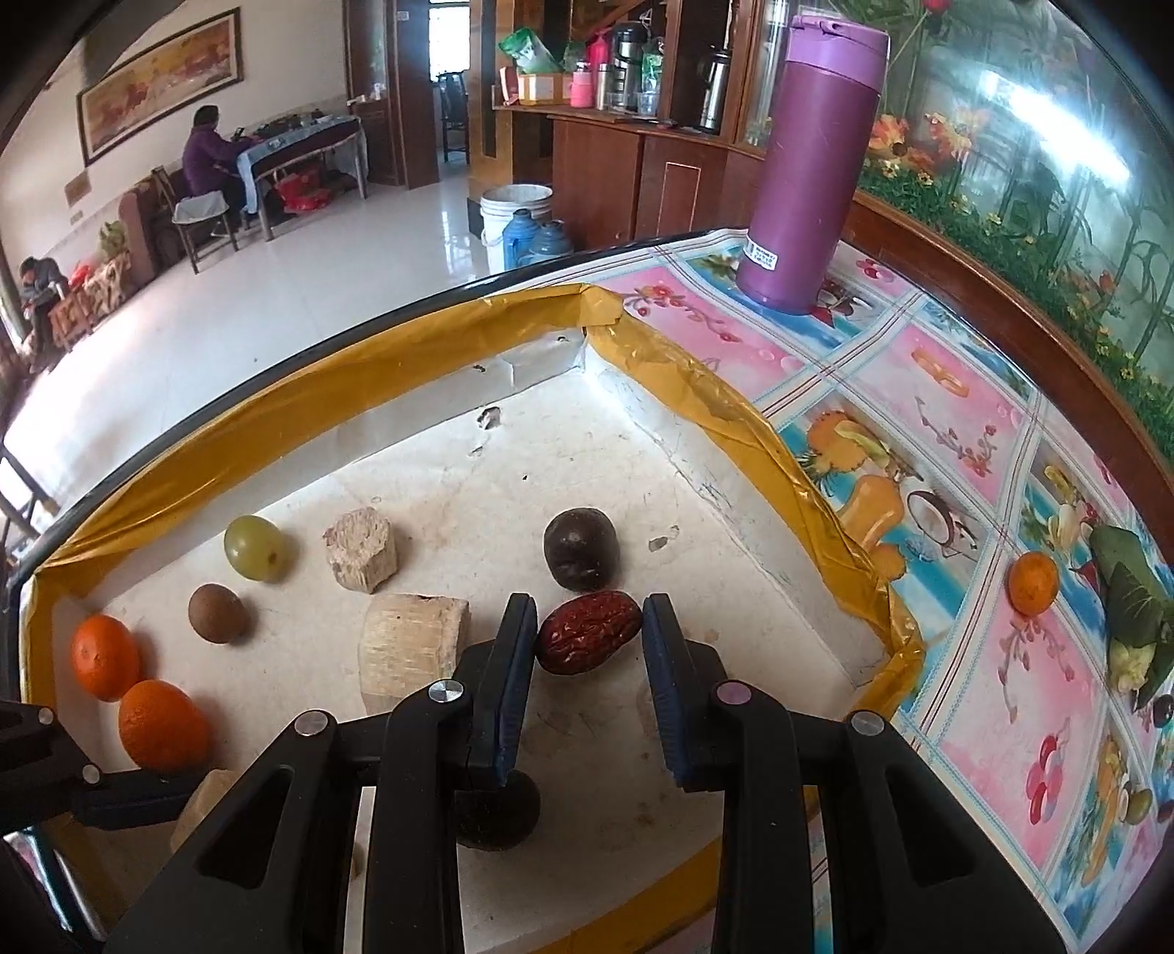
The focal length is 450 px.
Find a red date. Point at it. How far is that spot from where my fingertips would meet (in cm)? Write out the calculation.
Where the fingertips would meet: pixel (587, 614), depth ≈ 12.9 cm
Red date: pixel (588, 627), depth ≈ 11.4 cm
Ahead = object depth - fingertip depth = 11.4 - 12.9 = -1.5 cm
Right of the fingertips ≈ 0.0 cm
Down from the fingertips ≈ -0.1 cm
Straight-line distance = √(ahead² + right² + down²) = √((-1.5)² + 0.0² + (-0.1)²) = 1.5 cm
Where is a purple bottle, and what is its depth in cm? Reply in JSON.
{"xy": [813, 164], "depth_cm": 18.9}
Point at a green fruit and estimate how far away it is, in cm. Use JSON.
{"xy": [254, 544], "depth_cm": 12.4}
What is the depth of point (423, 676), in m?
0.096
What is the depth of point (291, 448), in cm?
14.5
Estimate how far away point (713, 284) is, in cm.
28.2
